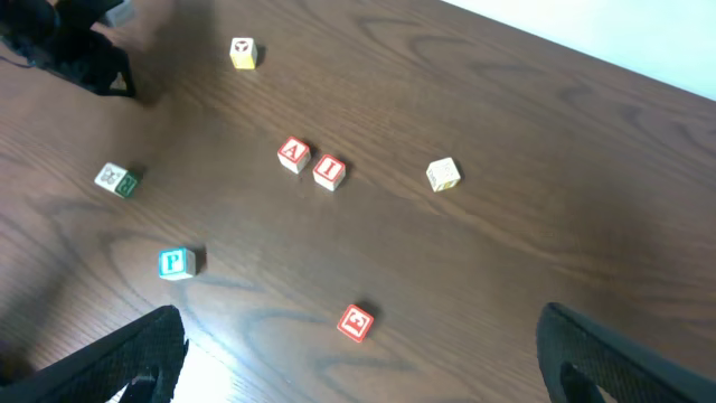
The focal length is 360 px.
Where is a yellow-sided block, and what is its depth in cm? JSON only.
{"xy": [244, 52], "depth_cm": 51.6}
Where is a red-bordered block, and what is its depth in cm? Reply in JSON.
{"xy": [356, 320], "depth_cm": 39.5}
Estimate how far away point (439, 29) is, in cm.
57.6
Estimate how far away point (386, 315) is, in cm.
42.6
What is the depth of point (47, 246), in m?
0.448
